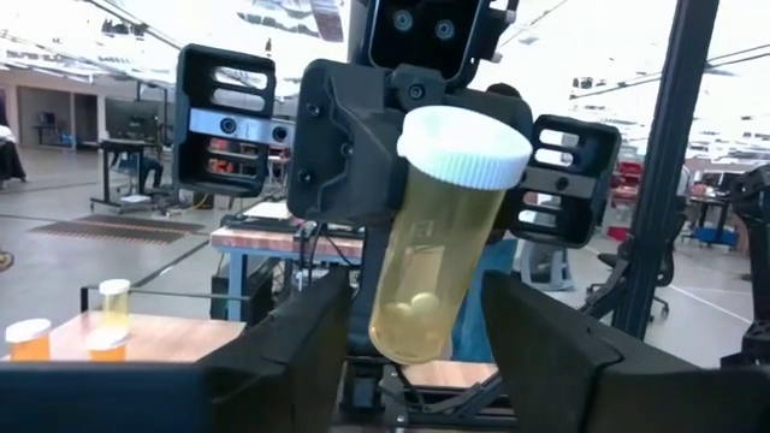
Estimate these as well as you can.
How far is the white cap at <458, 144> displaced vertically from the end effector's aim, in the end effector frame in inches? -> Up: 1.6 in.
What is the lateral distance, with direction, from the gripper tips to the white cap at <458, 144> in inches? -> Right: 0.2 in.
